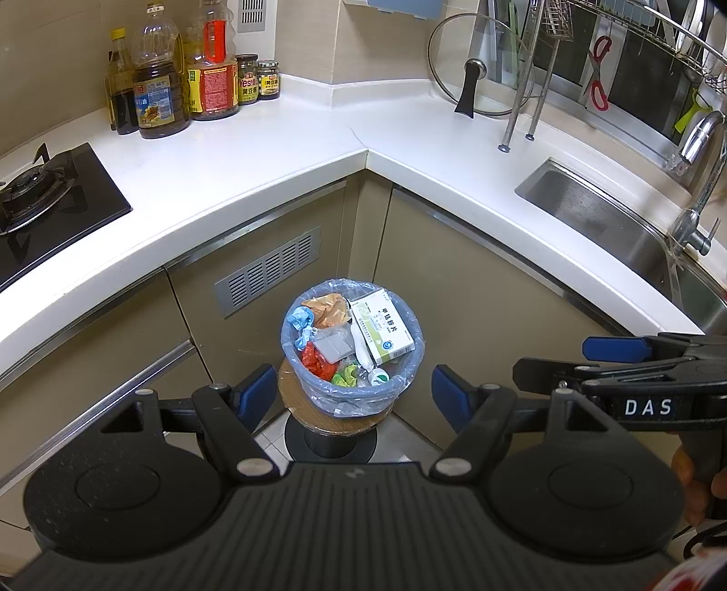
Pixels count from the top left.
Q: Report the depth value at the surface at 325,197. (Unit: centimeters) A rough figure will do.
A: 58
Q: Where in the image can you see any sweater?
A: No sweater in this image
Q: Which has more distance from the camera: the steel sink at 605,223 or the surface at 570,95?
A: surface at 570,95
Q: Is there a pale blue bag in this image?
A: Yes
